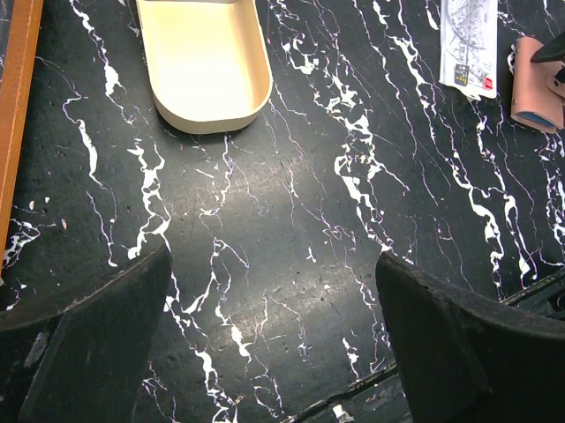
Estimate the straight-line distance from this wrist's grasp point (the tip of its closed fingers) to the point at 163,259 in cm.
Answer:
4.5

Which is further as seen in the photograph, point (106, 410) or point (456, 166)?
point (456, 166)

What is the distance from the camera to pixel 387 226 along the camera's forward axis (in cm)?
36.3

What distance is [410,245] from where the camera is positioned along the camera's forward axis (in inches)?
14.46

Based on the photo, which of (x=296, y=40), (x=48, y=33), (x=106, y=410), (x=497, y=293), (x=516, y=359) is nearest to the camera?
(x=516, y=359)

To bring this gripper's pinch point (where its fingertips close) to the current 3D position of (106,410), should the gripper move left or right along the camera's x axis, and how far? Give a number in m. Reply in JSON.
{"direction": "left", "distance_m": 0.045}

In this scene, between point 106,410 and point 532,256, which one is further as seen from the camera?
point 532,256

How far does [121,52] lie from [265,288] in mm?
254

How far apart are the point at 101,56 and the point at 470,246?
0.424 m

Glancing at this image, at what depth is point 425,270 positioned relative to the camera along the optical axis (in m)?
0.369

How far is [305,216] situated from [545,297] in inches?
12.38

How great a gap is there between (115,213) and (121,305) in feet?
0.707

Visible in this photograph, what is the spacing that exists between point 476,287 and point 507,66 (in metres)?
0.286

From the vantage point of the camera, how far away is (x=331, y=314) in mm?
335

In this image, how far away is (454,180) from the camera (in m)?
0.393

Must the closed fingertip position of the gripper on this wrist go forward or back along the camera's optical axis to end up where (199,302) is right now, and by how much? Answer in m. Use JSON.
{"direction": "forward", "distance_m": 0.155}

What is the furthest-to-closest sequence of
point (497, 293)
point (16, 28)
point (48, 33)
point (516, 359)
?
point (497, 293)
point (48, 33)
point (16, 28)
point (516, 359)

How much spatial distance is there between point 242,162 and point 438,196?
0.727 feet

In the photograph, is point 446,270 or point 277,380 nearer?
point 277,380

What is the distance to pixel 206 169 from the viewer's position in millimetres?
320

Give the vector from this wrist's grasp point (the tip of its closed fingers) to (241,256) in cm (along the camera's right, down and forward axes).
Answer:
(-3.0, 2.1, 17.0)

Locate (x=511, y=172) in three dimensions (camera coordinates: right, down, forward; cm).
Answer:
(28.7, -5.1, 41.7)

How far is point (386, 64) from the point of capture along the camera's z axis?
0.387 m

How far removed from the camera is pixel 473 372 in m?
0.075

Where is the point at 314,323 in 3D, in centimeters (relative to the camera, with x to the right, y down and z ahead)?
(3.7, 10.5, 33.0)

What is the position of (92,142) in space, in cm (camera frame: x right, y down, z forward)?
(-15.9, -6.2, 29.7)

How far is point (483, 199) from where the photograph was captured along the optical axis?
401 millimetres
